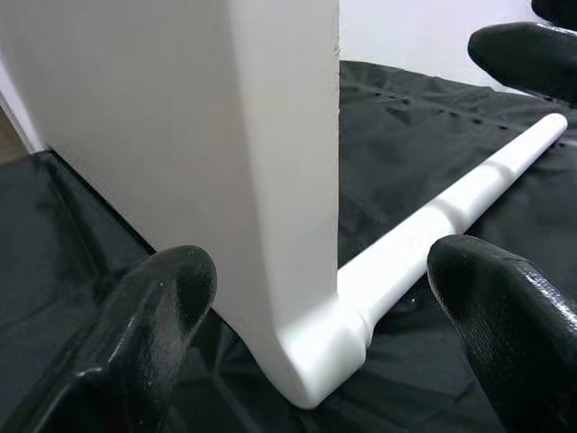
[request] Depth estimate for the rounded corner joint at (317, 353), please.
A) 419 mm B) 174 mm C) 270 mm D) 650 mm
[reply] B
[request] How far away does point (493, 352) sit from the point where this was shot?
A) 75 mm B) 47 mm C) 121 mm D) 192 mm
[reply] A
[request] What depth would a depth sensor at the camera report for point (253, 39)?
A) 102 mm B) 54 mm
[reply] A
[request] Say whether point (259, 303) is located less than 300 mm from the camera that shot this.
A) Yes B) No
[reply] A
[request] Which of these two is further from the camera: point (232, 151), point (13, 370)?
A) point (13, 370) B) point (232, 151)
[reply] A
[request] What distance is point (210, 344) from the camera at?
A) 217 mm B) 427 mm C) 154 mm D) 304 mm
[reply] A
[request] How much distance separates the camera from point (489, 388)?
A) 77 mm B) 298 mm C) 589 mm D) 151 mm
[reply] A
